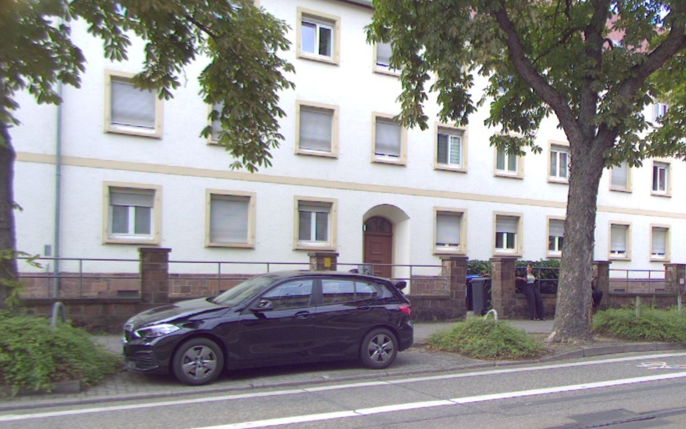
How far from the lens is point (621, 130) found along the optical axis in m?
11.5

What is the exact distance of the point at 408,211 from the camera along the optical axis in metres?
21.8

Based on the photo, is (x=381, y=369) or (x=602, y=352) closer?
(x=381, y=369)

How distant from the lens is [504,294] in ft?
52.7

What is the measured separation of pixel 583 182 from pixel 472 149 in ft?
37.4

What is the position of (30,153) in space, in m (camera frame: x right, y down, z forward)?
(-8.14, -1.49, 17.55)

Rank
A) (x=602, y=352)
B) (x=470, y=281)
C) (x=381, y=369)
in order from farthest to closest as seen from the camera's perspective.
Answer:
(x=470, y=281) → (x=602, y=352) → (x=381, y=369)

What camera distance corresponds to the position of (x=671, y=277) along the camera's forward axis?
18.8 meters

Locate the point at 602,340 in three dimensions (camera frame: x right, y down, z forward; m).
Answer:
(4.96, 2.29, 10.92)

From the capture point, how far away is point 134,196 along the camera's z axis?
1862 centimetres

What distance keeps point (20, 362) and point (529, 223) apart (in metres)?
20.0

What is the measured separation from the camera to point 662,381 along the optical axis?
24.2 feet

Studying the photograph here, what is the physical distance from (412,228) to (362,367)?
42.7ft

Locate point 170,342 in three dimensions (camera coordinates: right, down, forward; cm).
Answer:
(-224, 163, 830)

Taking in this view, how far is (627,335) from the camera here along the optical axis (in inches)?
461

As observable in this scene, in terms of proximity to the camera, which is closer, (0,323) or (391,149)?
(0,323)

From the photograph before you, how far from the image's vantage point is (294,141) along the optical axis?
20361 mm

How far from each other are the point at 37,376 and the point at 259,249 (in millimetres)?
12110

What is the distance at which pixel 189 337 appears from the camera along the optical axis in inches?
326

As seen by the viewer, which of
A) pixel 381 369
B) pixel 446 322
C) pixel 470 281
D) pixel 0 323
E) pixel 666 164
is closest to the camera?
pixel 0 323

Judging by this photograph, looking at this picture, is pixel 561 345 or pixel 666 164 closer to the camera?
pixel 561 345

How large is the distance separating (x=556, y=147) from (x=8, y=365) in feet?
72.4

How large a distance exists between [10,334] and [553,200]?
2112 centimetres
